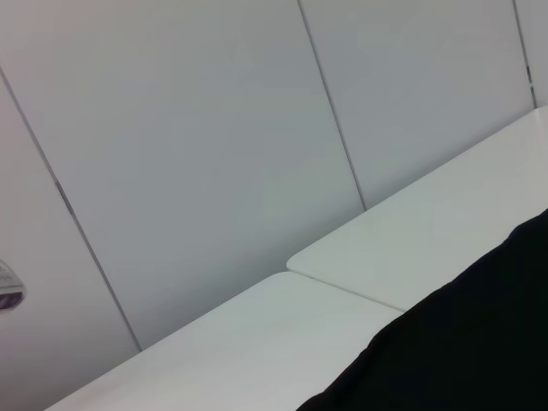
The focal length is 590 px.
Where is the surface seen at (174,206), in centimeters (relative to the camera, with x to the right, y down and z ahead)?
(-13.5, 0.1, 79.9)

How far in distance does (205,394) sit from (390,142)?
51.9cm

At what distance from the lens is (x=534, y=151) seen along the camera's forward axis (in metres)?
0.879

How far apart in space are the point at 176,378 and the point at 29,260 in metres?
0.244

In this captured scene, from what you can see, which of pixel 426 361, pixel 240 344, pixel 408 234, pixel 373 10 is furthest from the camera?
pixel 373 10

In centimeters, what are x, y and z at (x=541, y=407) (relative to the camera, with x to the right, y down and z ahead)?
(18.7, 14.1, 42.1)

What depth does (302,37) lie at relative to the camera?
84.5 centimetres

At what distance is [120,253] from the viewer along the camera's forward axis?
77.7 cm

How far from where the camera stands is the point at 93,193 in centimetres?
74.9

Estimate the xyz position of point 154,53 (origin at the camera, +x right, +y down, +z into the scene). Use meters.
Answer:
(-0.151, -0.193, 0.755)

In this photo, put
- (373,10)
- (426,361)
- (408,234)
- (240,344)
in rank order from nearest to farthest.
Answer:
1. (426,361)
2. (240,344)
3. (408,234)
4. (373,10)

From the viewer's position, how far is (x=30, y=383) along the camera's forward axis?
75.2cm

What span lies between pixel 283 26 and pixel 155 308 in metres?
0.427

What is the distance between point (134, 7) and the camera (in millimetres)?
735

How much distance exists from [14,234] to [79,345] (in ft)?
0.554

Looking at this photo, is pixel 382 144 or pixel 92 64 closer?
pixel 92 64

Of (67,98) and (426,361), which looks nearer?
(426,361)

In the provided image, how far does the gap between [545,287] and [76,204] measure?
536 mm

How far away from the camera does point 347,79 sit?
0.889 metres

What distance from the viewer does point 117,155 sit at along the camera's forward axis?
0.755 m

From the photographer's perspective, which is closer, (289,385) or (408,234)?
(289,385)

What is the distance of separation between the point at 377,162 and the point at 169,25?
1.256 feet

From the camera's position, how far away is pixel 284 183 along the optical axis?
87.0cm
